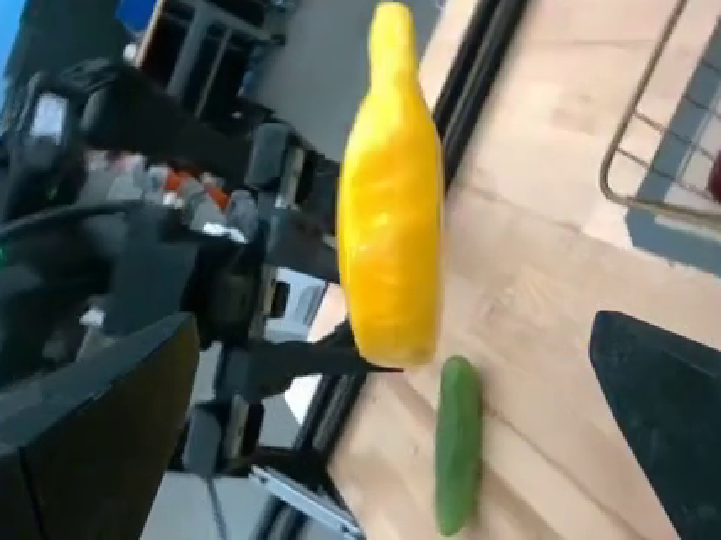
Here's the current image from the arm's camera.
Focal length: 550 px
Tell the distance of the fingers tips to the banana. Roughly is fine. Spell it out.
six centimetres
